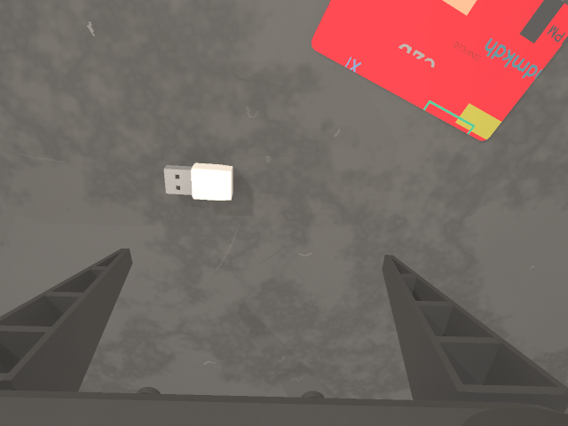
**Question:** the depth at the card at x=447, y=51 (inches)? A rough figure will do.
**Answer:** 6 in

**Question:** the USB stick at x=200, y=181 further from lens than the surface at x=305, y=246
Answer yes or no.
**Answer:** No

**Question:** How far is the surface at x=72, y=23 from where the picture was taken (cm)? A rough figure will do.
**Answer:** 14 cm

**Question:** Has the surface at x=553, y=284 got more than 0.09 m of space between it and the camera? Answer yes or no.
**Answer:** Yes

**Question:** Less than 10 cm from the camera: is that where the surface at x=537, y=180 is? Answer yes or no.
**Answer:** No

